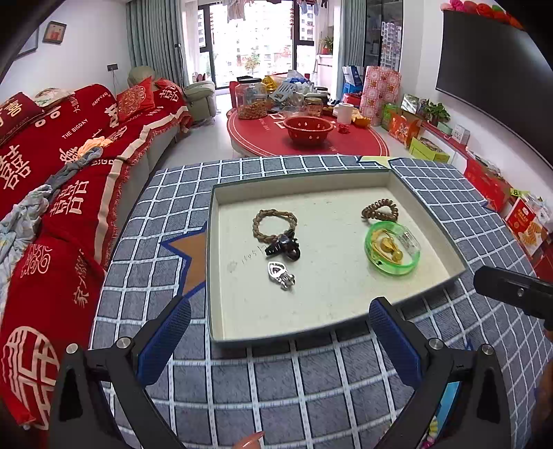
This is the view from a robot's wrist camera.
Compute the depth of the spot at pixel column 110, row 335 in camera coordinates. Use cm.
The spot at pixel column 110, row 335 sits about 16.7 cm away.
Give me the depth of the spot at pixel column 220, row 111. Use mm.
Looks like 2623 mm.
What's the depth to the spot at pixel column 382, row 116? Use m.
It's 2.062 m away.
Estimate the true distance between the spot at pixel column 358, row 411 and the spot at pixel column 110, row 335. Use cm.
Best guess: 26.7 cm.
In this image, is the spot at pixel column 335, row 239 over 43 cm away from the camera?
No.
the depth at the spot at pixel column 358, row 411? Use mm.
I'd estimate 128 mm.
